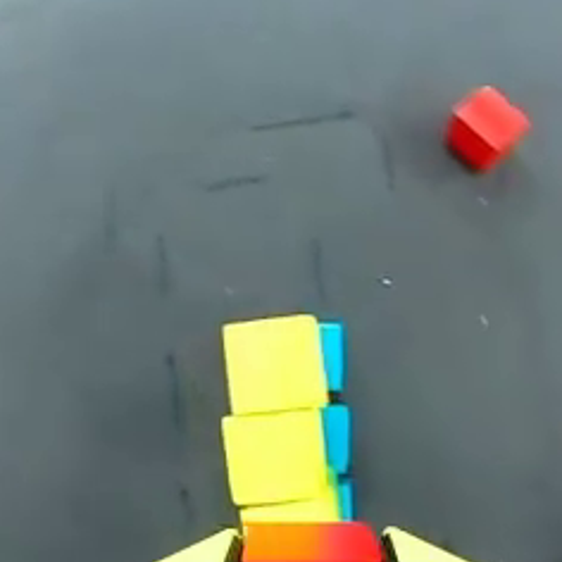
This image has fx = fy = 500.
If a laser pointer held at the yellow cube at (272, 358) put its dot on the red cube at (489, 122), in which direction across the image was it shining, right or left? right
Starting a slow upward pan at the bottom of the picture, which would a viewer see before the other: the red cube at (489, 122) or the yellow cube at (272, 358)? the yellow cube
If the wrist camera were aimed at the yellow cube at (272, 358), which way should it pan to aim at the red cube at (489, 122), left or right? right
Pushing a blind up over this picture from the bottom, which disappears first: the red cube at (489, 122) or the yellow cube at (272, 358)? the yellow cube
